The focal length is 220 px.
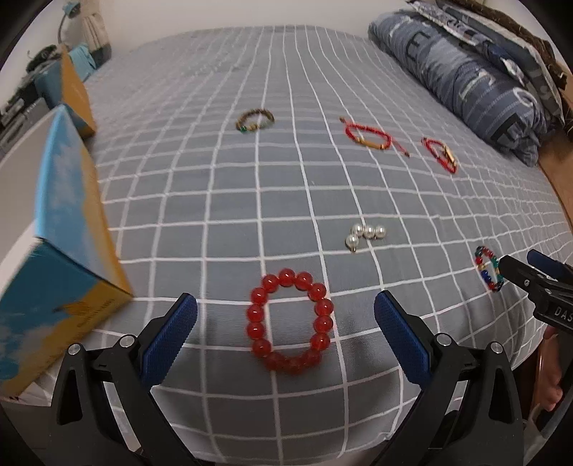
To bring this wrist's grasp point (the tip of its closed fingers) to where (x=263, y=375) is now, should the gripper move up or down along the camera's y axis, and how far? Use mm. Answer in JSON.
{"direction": "down", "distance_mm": 62}

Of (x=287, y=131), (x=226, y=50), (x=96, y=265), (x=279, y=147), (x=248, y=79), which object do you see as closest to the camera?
(x=96, y=265)

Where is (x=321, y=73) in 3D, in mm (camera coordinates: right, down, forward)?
(101, -441, 478)

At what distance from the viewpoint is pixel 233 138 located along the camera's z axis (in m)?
0.262

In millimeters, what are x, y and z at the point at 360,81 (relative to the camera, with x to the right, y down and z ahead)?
(207, -422, 471)

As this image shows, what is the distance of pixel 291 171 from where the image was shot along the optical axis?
0.234 metres

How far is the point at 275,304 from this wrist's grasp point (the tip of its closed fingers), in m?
0.037

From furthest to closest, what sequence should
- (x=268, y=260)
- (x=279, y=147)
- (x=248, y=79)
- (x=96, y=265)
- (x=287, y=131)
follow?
(x=248, y=79), (x=287, y=131), (x=279, y=147), (x=268, y=260), (x=96, y=265)

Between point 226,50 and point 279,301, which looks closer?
point 279,301

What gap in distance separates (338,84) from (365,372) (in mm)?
562

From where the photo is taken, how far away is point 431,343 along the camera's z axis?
0.204ft

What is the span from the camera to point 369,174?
0.798 feet

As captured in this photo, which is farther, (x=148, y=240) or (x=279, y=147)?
(x=279, y=147)

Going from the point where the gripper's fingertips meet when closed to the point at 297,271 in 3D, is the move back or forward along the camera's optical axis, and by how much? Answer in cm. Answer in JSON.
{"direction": "forward", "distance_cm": 4.7}

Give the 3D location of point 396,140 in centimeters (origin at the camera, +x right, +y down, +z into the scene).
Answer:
(17.9, -15.1, 29.6)

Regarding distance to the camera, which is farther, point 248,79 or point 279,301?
point 248,79

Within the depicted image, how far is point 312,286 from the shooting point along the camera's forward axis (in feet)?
0.552

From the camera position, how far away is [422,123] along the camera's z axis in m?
0.361

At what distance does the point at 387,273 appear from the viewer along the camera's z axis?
0.592 ft

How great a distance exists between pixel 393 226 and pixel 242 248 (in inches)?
5.96

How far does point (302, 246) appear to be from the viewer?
0.189 m

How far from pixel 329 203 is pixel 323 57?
2.280ft

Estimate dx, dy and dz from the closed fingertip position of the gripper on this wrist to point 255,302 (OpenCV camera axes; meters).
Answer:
(-0.022, 0.015, 0.029)

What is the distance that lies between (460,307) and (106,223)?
0.389 metres

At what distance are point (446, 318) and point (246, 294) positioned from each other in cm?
18.7

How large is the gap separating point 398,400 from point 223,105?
0.456 metres

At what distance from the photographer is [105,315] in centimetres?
13.7
